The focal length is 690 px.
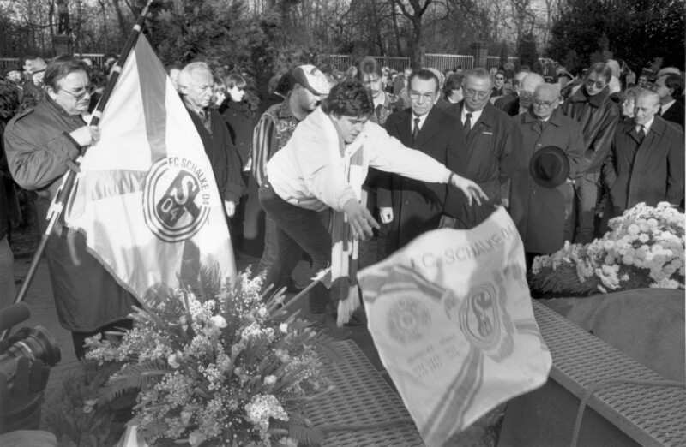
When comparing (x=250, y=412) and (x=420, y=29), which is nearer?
(x=250, y=412)

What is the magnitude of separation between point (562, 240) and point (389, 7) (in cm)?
3191

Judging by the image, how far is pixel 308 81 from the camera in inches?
192

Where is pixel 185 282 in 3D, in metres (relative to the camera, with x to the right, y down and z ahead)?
(-0.62, 0.23, 2.69)

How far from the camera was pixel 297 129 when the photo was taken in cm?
409

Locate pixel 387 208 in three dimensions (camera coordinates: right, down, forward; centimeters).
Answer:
(32, -11, 503)

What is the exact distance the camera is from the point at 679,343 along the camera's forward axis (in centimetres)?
303

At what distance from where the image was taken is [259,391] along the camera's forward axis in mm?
2076

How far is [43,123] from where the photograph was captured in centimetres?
339

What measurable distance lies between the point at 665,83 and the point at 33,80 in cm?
725

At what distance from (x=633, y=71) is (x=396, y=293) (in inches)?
730

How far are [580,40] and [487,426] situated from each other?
58.6ft

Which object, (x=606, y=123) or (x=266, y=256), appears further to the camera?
(x=606, y=123)

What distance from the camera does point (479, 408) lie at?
7.03 ft

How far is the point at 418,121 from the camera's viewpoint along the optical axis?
498 cm

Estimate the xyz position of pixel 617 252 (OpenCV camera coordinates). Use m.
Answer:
(1.59, 0.17, 3.98)

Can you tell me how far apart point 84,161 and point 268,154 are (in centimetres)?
185

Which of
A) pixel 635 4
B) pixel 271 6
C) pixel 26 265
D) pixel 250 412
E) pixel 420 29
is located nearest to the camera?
pixel 250 412

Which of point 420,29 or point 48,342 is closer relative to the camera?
point 48,342

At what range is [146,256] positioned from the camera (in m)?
3.59

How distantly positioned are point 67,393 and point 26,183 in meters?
1.16

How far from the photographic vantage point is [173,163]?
371cm

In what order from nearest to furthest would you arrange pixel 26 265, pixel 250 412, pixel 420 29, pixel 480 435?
pixel 250 412
pixel 480 435
pixel 26 265
pixel 420 29
